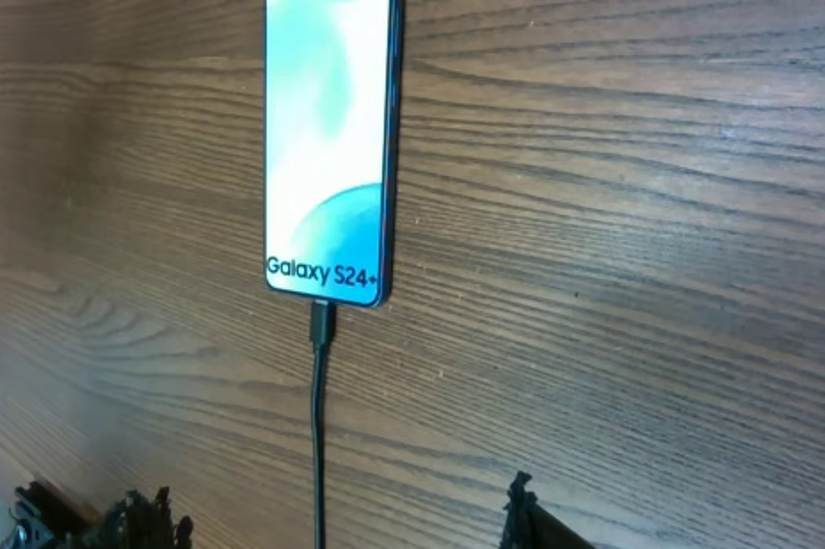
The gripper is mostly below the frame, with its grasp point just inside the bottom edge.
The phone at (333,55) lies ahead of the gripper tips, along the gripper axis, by 8.5 inches.
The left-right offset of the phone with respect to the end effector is 0.2 inches left.
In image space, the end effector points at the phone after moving up.
